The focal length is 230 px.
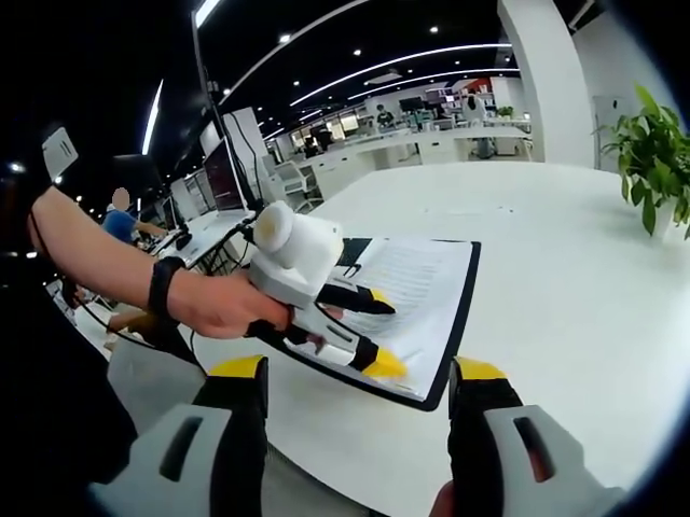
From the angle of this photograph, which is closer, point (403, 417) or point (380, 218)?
point (403, 417)

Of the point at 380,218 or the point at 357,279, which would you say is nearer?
the point at 357,279

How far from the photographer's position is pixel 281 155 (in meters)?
4.99

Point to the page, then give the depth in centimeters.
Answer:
[415,280], 34.8 centimeters

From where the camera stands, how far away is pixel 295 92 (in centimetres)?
417.7

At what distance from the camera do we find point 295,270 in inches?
6.84

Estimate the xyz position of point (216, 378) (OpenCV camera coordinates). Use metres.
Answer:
(-0.082, 0.068, 0.105)

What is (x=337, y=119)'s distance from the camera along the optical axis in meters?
4.99

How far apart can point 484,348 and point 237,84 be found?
14.433ft

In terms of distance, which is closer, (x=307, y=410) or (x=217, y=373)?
(x=217, y=373)

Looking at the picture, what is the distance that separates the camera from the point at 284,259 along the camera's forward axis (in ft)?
0.54

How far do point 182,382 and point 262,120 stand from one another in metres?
6.05

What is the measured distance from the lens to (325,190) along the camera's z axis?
2974 mm

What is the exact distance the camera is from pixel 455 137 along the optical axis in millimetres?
1894

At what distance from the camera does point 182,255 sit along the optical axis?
569 mm

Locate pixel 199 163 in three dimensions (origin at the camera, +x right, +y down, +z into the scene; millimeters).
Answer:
(-3753, -2464, 4235)

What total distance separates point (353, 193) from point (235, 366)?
34.89 inches

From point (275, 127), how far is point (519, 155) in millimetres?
5585
